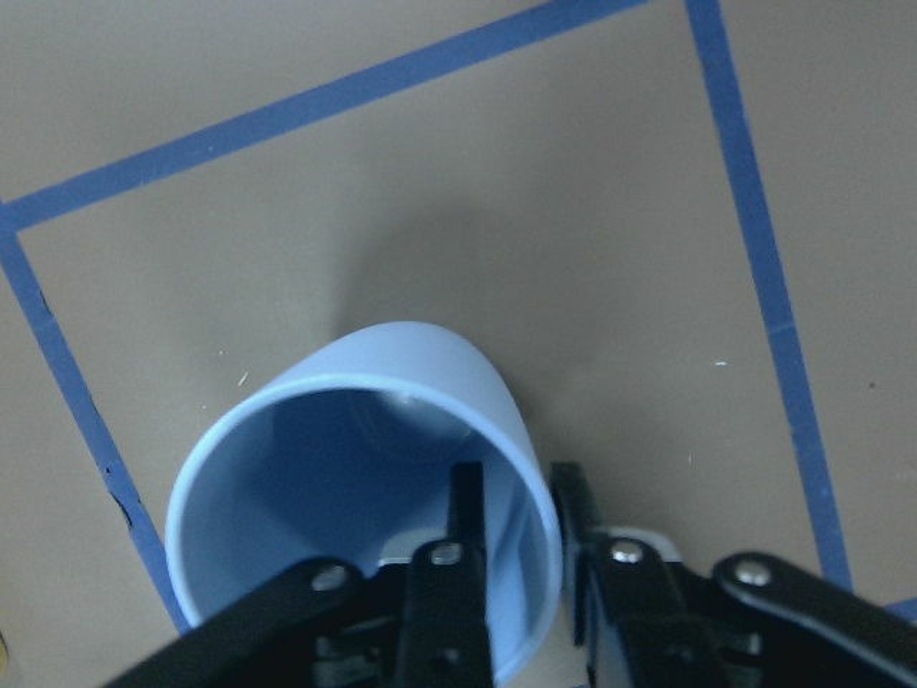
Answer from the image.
The lateral correction needed for the cup is to the left.
Moving straight along its axis, the tool tip reaches the level of the cup after 57 millimetres.
